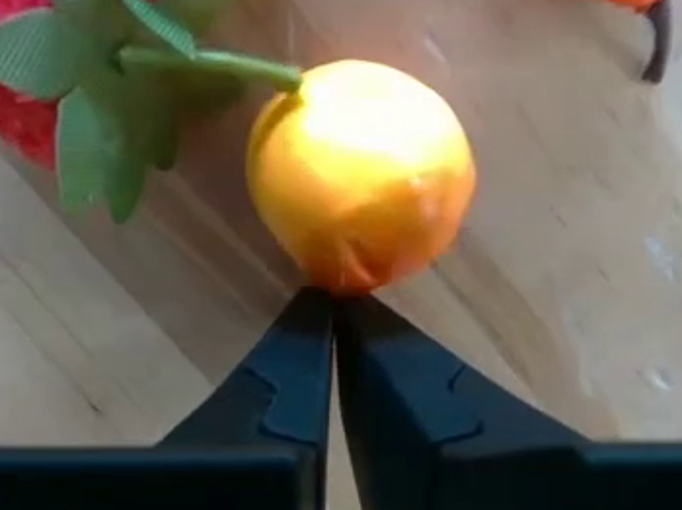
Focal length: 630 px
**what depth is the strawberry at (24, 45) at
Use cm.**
7.4

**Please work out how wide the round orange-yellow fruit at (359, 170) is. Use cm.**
3.1

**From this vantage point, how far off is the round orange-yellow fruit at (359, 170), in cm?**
8.5

